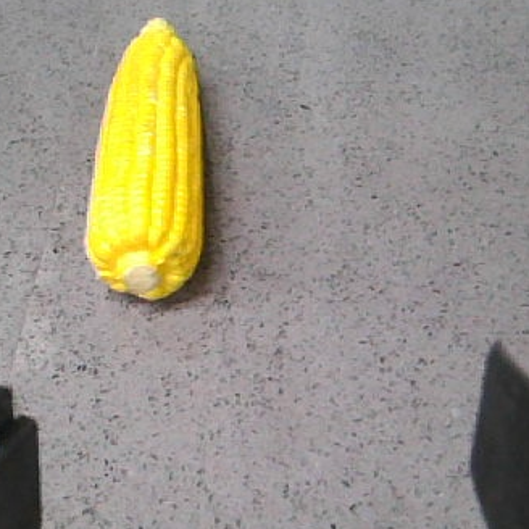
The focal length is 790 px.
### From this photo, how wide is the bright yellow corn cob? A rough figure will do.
Maybe 46mm.

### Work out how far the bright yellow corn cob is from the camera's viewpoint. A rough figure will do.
Depth: 315mm.

